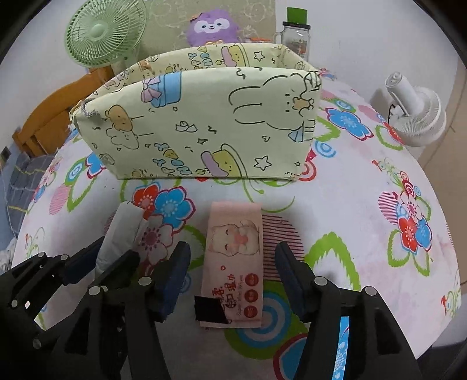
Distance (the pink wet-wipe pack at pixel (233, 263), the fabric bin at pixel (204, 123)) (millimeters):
96
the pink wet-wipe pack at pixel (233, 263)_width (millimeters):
42
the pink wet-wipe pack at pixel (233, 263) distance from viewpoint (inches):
4.8
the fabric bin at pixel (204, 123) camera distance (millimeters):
105
